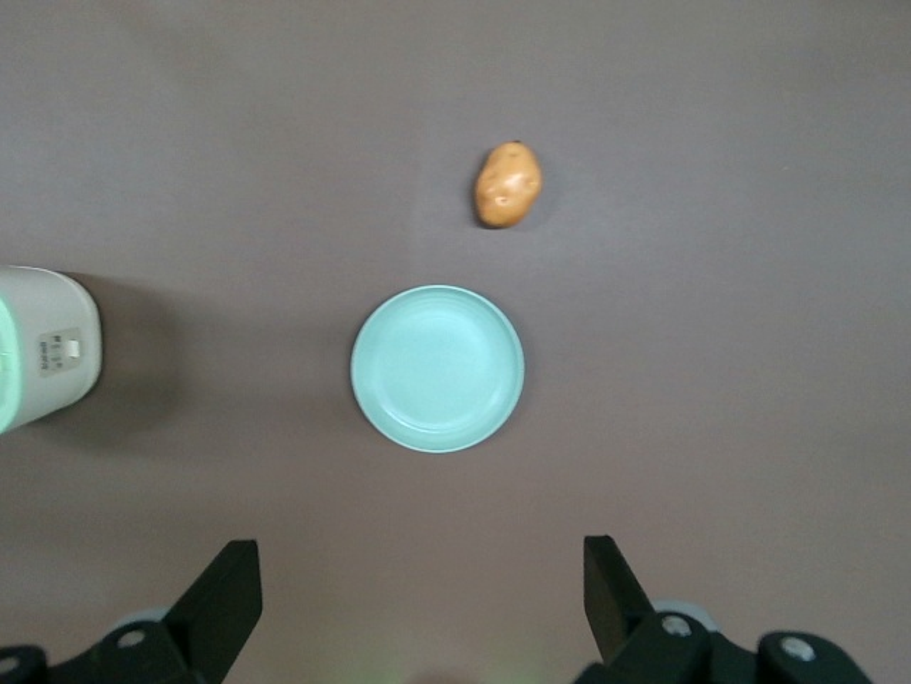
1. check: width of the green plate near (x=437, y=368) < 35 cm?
Yes
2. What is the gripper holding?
Nothing
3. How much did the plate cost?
I can't tell the plate's price from the photo.
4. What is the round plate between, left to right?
White appliance and empty table
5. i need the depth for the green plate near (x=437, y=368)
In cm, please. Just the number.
65.4
